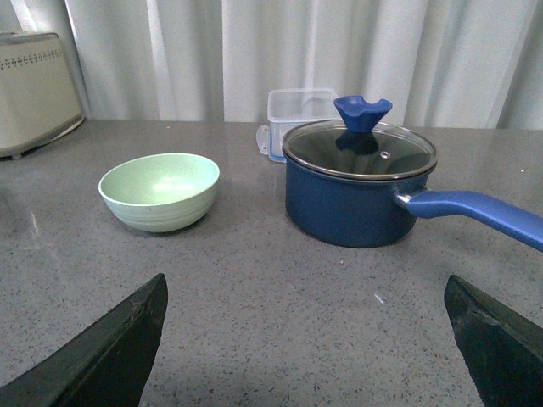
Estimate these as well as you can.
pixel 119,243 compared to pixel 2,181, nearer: pixel 119,243
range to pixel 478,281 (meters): 0.323
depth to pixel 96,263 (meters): 0.344
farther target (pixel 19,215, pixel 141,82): pixel 141,82
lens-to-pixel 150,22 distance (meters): 0.654
